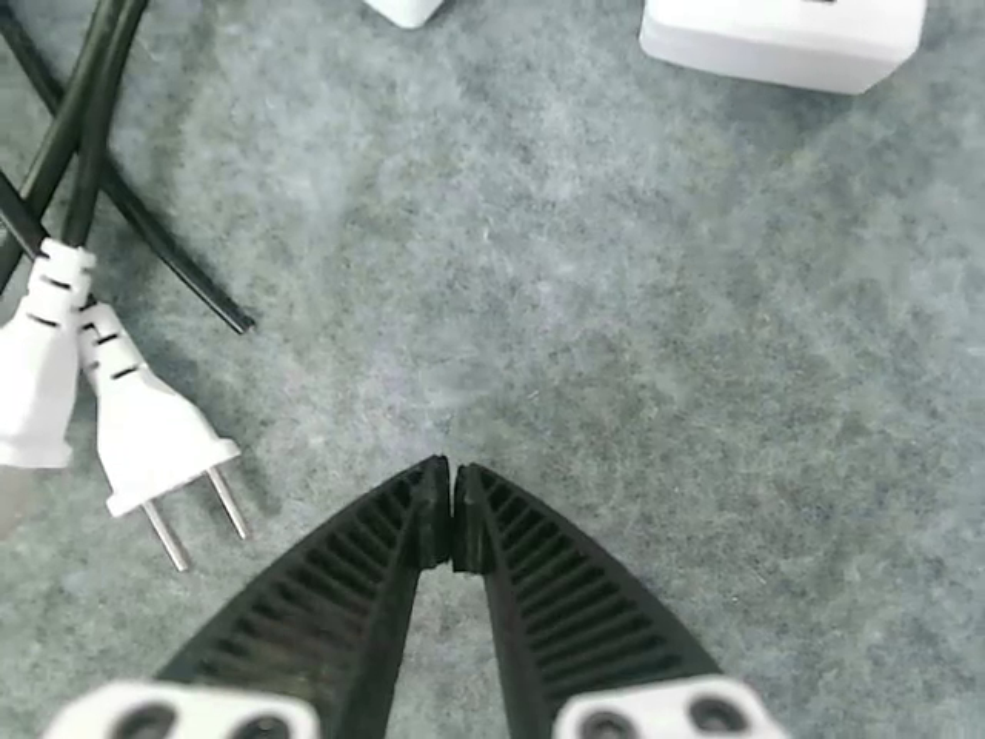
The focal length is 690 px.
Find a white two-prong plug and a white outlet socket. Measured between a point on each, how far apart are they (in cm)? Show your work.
White two-prong plug: at (154, 445), depth ≈ 13.1 cm
White outlet socket: at (787, 40), depth ≈ 12.9 cm
Offset in the image plane ≈ 14.0 cm
Depth offset = 13.1 - 12.9 = 0.2 cm
Total distance = sqrt(offset in the image plane^2 + depth offset^2) = sqrt(14.0^2 + 0.2^2) = 14.0 cm
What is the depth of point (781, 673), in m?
0.157
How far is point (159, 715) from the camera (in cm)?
6.9
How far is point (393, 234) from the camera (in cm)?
14.3
